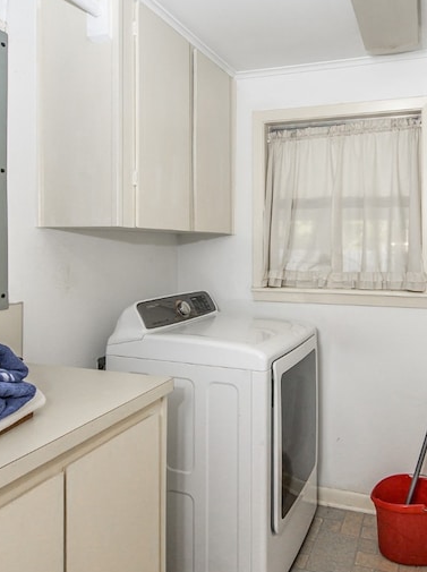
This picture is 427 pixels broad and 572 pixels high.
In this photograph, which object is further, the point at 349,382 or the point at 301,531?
the point at 349,382

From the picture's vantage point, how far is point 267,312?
9.15 ft

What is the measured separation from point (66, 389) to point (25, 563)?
0.52 m

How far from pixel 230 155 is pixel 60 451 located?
2.10m

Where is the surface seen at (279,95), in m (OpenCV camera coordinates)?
(0.36, -1.00, 2.79)

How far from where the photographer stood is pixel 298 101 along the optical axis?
2745mm

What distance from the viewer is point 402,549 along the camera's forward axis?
2.07 m

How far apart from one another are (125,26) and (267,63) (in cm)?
100

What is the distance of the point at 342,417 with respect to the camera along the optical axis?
2.63 metres

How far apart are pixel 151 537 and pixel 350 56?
92.1 inches

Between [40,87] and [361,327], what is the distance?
5.89 ft

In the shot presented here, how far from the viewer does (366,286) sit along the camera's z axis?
258cm

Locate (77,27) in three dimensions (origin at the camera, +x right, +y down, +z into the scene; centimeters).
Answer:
(-47, -90, 193)

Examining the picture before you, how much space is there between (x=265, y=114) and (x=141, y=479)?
6.85ft

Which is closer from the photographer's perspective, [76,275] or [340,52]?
[76,275]

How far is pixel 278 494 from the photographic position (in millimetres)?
1866

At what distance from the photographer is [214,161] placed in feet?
8.61

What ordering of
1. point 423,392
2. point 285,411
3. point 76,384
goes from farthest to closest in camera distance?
point 423,392 → point 285,411 → point 76,384

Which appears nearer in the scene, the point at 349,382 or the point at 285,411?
the point at 285,411

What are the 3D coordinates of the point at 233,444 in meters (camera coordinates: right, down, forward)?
(0.08, 0.59, 1.84)

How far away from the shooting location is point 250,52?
2587 millimetres

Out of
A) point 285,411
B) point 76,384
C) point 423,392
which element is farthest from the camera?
point 423,392

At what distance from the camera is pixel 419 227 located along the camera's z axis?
2.49 metres
